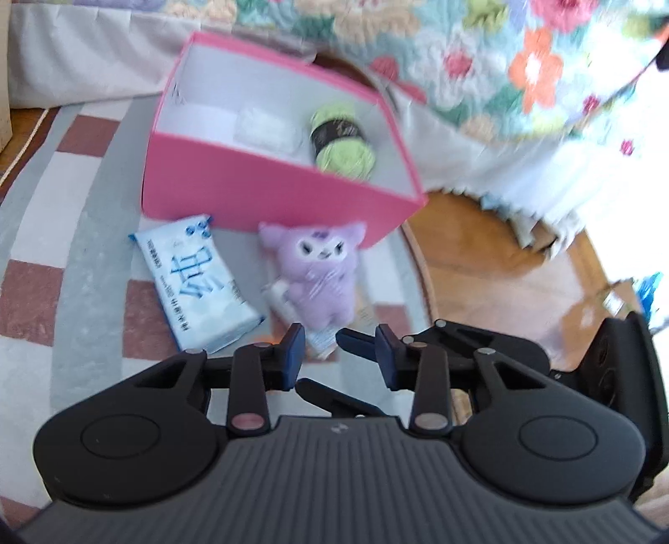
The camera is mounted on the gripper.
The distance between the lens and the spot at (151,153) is 19.7 cm.
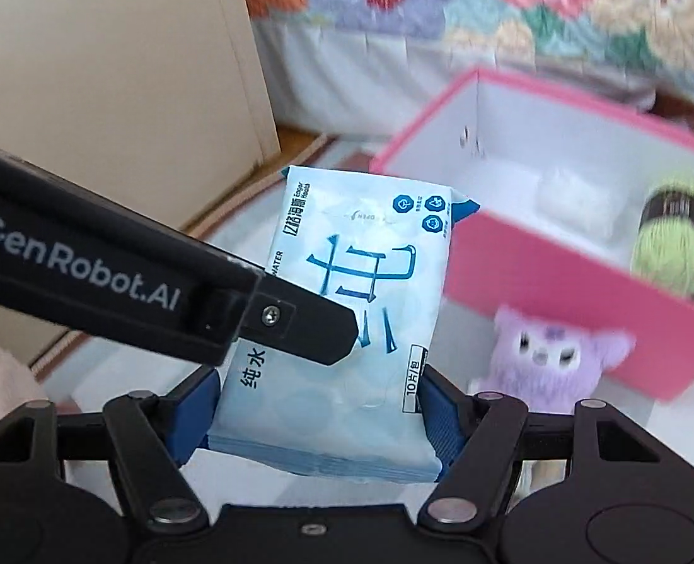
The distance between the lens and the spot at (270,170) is 54.2 cm.
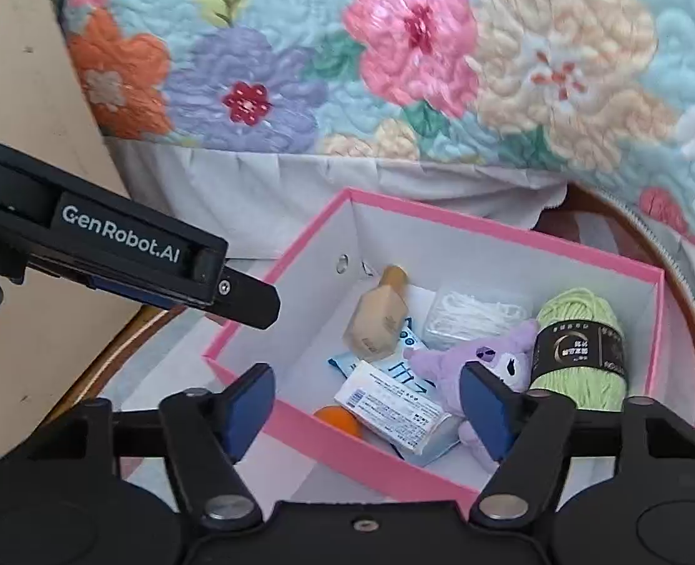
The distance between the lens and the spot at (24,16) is 27.4 cm.
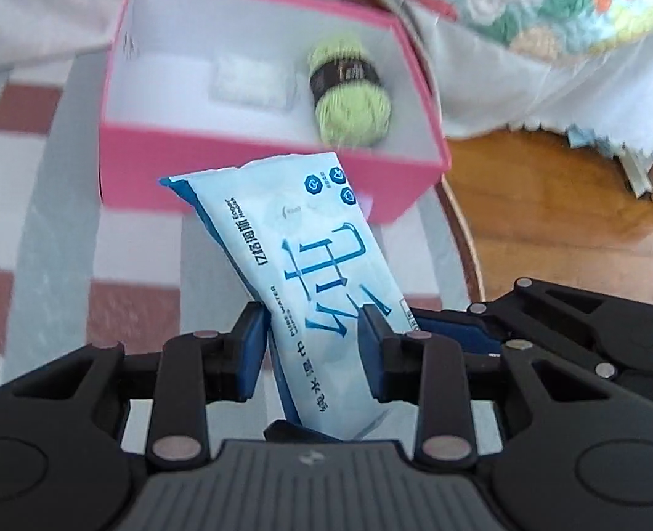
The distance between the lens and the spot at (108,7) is 39.3 cm.
